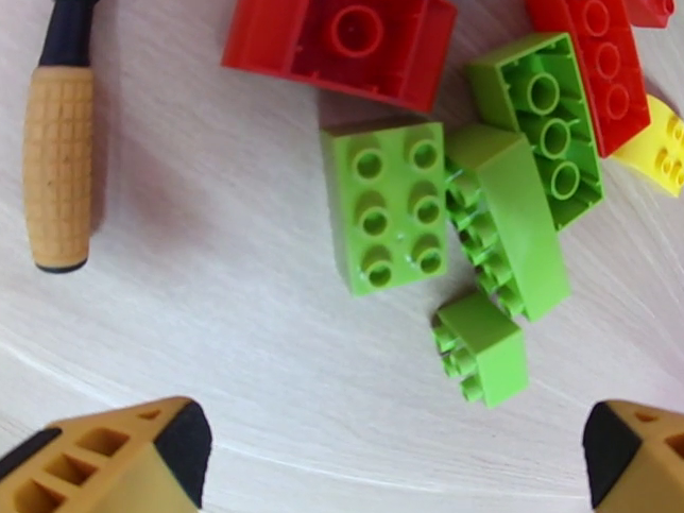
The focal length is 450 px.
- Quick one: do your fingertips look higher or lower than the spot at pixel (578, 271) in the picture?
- Lower
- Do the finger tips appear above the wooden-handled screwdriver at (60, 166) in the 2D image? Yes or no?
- No
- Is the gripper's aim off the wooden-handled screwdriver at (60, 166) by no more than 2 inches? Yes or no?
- No
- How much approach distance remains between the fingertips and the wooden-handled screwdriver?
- About 1.0 inches
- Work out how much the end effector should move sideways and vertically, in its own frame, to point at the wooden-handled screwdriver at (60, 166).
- Left: 3.4 inches; up: 2.2 inches
